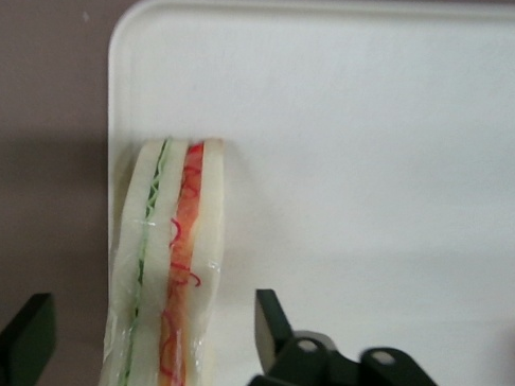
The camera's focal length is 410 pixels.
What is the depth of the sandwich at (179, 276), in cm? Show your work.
Real span ≈ 5.0 cm
Edge pixels: (112, 268), (218, 282)
Span in the image = √((218 − 112)² + (282 − 268)²) = 107 px
Depth = focal length × real span ÷ span in the image = 410 × 5.0 ÷ 107 = 19.2 cm
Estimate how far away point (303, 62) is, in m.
0.239
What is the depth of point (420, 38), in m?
0.239
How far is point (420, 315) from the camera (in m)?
0.258
